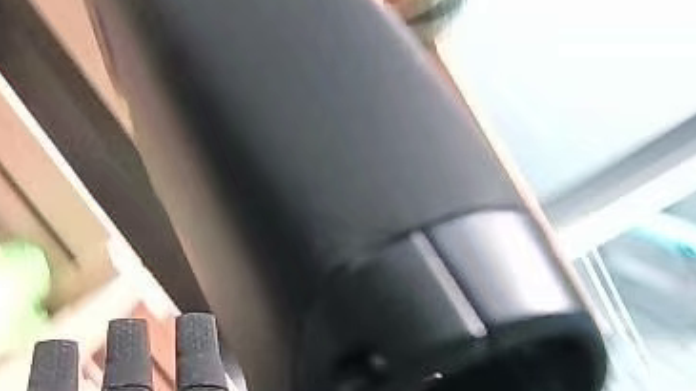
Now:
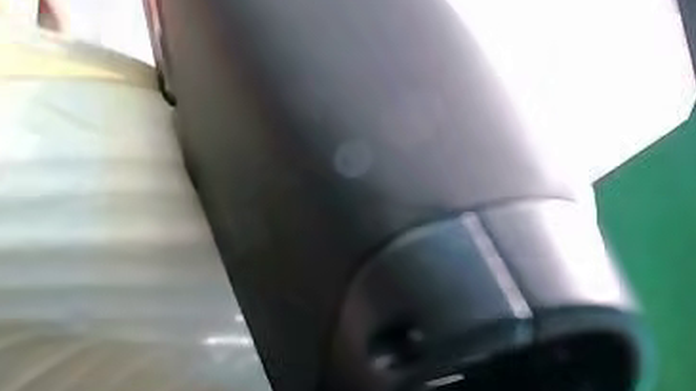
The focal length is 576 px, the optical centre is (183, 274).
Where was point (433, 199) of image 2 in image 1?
moved
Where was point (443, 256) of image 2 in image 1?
moved
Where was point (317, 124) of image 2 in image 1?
moved
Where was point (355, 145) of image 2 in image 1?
moved
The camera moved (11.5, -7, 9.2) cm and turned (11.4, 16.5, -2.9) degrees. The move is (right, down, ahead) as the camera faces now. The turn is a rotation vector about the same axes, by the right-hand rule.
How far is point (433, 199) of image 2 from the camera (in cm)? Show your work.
Same point in image 1: it moved, so can't triangulate
Estimated depth ≈ 5.5 cm
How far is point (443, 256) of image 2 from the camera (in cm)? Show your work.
Same point in image 1: it moved, so can't triangulate
Estimated depth ≈ 5.3 cm
